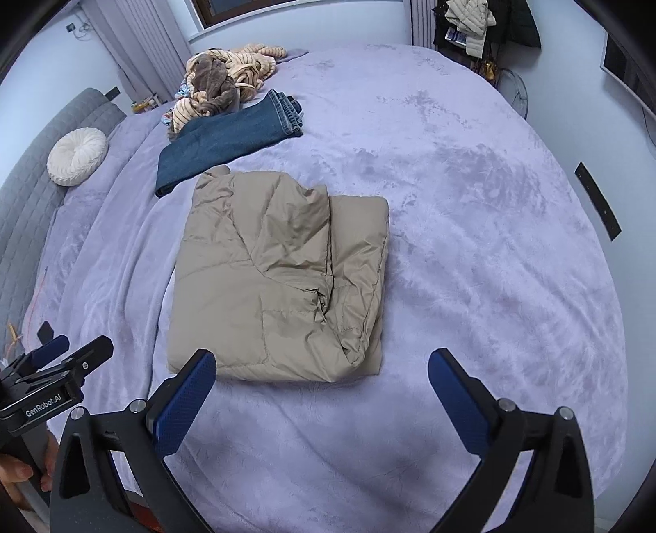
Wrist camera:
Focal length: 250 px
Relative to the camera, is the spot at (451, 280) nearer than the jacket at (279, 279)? No.
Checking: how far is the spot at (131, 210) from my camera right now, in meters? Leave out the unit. 0.548
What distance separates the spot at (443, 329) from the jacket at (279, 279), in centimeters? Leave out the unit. 22.3
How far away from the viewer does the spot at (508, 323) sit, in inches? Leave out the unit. 11.2
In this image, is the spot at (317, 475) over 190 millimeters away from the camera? Yes.
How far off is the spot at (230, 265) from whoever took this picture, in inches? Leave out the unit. 11.3
